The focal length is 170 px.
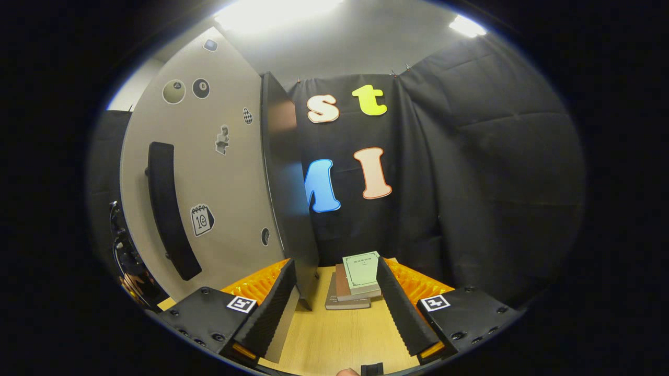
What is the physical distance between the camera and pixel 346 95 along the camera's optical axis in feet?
2.824

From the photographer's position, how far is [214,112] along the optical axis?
0.597 ft

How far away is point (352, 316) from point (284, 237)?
0.376 meters

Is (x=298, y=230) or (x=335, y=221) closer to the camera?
(x=298, y=230)

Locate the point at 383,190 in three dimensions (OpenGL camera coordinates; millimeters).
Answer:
(254, 10, -853)

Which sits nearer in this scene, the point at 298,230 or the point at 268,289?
the point at 268,289

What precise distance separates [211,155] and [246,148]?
0.113 m

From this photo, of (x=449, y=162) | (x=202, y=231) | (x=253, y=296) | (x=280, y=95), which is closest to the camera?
(x=253, y=296)

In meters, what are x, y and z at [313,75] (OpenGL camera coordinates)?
(-0.153, 0.906, -0.882)

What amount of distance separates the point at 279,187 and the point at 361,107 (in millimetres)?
761

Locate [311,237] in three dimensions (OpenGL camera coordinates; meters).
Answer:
(-0.100, -0.219, -0.674)

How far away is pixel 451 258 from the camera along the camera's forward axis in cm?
64.1

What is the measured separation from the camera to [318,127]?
849mm

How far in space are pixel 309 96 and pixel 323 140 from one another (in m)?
0.365

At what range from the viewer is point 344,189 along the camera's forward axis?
84.9 cm

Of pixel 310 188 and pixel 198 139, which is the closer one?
pixel 198 139

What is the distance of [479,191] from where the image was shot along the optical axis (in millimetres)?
539

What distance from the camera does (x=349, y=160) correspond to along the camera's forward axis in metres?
0.851

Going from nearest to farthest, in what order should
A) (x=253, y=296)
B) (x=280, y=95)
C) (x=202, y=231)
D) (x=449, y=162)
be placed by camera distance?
(x=253, y=296)
(x=202, y=231)
(x=280, y=95)
(x=449, y=162)

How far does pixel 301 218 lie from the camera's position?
57.8cm

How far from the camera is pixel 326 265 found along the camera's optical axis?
84.4 centimetres

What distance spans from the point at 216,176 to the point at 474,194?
0.874 m

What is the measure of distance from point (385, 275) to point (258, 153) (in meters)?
0.362
